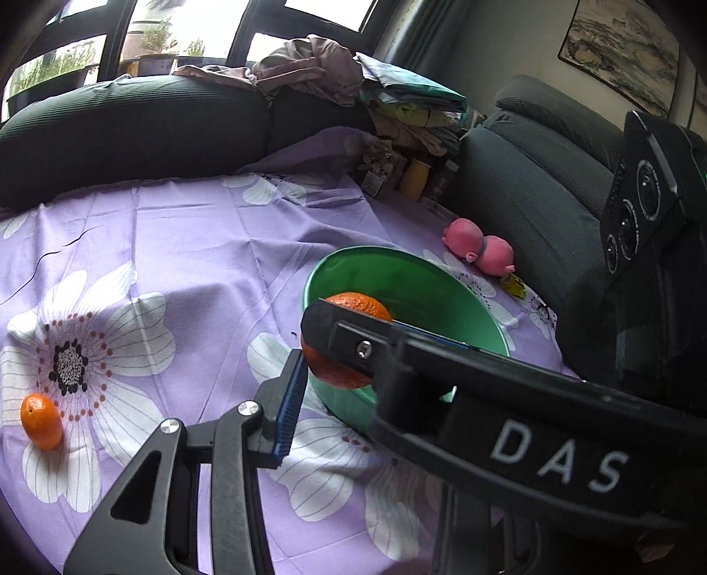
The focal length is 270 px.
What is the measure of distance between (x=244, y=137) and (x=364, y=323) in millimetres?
560

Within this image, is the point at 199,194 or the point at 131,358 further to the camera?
the point at 199,194

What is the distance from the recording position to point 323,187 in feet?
1.742

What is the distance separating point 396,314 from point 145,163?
0.521 m

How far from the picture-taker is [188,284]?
22.5cm

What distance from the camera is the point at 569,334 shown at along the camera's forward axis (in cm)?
46.8

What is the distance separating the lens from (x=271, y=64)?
0.426m

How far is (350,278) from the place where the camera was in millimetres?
294

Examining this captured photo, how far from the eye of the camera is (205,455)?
0.203 feet

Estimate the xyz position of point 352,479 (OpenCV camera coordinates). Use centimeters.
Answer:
(-0.1, 12.8, 15.1)

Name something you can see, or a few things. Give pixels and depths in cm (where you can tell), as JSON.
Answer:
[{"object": "dark sofa cushion", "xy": [530, 199], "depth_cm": 60.7}, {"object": "small orange", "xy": [40, 420]}, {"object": "dark bolster", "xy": [133, 128]}, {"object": "bowl", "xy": [398, 274], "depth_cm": 31.2}, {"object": "pink plush toy", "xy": [479, 249], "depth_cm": 54.3}]

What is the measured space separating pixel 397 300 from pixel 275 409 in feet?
0.865

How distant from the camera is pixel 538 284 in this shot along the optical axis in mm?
590

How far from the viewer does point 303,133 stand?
0.531 metres

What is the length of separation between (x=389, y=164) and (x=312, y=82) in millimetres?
275

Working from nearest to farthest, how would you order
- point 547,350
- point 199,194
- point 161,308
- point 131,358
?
1. point 131,358
2. point 161,308
3. point 199,194
4. point 547,350

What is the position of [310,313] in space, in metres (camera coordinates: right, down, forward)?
(-0.016, 0.009, 0.099)

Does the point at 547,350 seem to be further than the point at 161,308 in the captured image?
Yes
